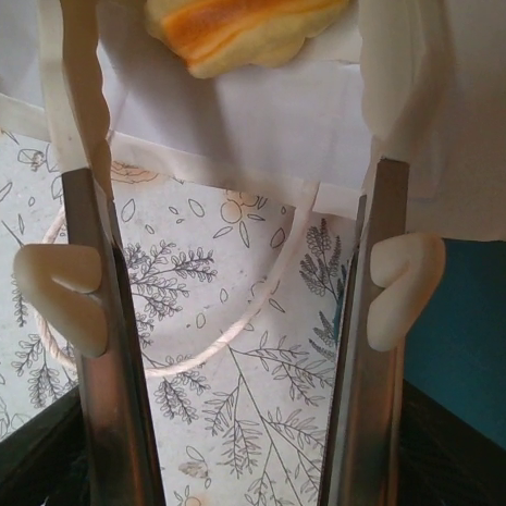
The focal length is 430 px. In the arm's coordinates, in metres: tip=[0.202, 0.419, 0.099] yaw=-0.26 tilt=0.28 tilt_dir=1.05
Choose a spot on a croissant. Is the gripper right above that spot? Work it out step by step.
Croissant: pixel (221, 29)
Where the gripper would land: (222, 286)
Error right in the picture ~ 0.001 m
Error up in the picture ~ 0.091 m
Picture right, in the arm's axes = (cos(yaw), sin(yaw)) = (cos(-0.26), sin(-0.26)) = (0.966, -0.257)
Picture up, in the arm's axes = (-sin(yaw), cos(yaw)) = (0.257, 0.966)
Move = error right * picture right + error up * picture up = 0.001 * (0.966, -0.257) + 0.091 * (0.257, 0.966) = (0.024, 0.088) m
New position = tip + move = (0.202, 0.419) + (0.024, 0.088) = (0.226, 0.507) m
Distance to move = sqrt(0.024**2 + 0.088**2) = 0.091 m
Lined up (within 0.02 m)? 0.091 >= 0.02, so no
